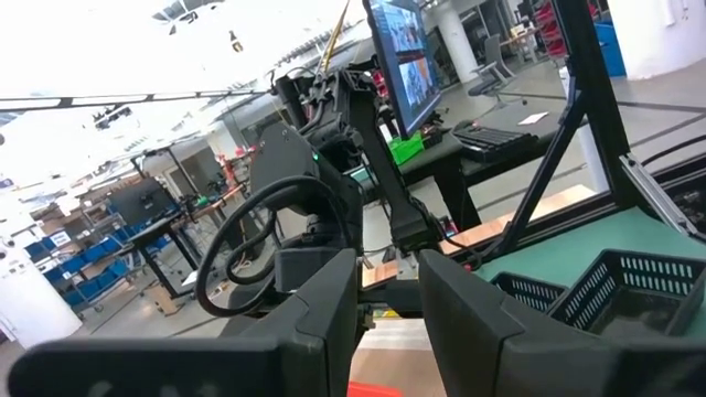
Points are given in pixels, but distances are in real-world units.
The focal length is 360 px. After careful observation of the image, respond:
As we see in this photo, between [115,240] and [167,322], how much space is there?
1661mm

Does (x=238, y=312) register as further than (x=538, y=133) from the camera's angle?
No

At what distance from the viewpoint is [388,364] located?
357mm

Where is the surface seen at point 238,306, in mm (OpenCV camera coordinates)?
(-107, 95, 324)

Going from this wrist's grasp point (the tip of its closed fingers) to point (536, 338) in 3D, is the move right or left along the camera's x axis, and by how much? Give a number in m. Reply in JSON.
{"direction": "right", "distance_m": 0.019}

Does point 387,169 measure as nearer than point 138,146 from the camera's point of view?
Yes

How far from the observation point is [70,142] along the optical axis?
4.293m

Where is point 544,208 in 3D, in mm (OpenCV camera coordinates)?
(395, 15, 747)

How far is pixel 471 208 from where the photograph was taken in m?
1.090

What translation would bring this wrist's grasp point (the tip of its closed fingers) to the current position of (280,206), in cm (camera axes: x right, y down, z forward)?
(-7.1, -1.5, 17.8)

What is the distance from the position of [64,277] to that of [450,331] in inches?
227.45

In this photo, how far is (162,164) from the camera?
4730mm

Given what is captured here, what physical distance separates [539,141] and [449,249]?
1.486 ft

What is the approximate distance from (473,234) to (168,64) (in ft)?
15.126

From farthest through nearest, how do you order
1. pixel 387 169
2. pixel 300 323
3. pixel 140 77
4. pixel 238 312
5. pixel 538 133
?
pixel 140 77 → pixel 538 133 → pixel 387 169 → pixel 238 312 → pixel 300 323

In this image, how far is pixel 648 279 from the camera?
0.458 m

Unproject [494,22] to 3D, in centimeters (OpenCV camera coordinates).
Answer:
(169.9, -220.0, 435.1)

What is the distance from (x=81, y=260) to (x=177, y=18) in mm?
3225

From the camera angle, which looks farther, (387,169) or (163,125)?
(163,125)

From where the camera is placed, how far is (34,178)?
412.7cm

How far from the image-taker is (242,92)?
4.923m

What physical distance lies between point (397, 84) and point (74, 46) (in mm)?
3845

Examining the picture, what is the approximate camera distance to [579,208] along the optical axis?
2.206 ft

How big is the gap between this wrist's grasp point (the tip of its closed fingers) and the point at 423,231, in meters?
0.555

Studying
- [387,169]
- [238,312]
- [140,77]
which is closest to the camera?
[238,312]

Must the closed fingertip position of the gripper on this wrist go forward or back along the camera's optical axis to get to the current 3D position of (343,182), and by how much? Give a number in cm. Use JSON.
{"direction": "forward", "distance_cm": 23.9}

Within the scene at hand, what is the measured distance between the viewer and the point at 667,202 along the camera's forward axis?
545 millimetres
